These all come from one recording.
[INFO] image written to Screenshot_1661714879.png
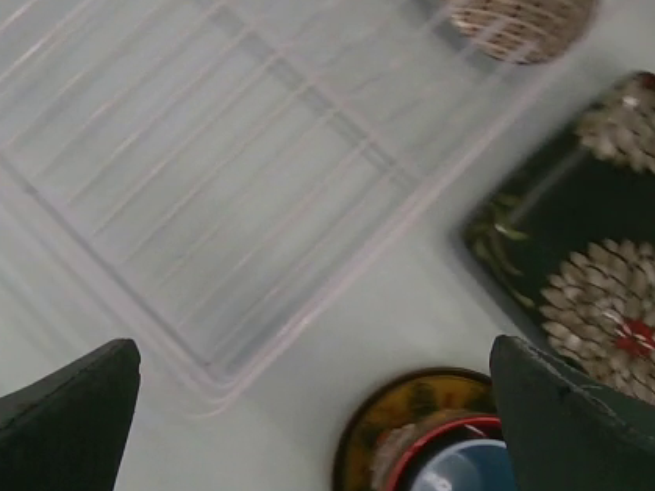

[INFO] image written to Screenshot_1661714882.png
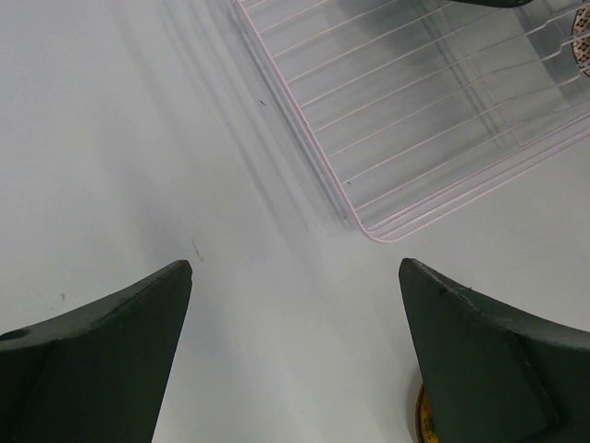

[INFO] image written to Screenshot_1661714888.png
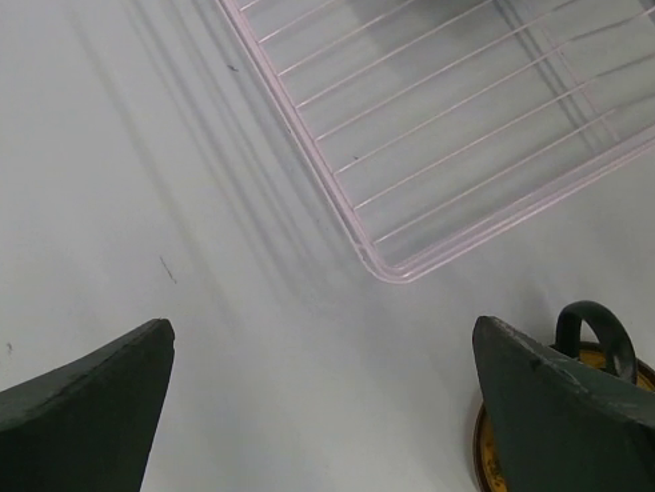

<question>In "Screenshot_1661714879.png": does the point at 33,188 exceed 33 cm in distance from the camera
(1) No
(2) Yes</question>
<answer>2</answer>
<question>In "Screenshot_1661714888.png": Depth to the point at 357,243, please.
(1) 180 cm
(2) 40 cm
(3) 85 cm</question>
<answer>2</answer>
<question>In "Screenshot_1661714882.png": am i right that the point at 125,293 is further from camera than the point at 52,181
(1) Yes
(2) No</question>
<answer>2</answer>
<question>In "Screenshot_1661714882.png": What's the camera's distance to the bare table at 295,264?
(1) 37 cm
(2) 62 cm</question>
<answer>1</answer>
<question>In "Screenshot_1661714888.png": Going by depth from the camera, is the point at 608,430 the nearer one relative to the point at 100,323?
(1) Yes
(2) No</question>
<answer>1</answer>
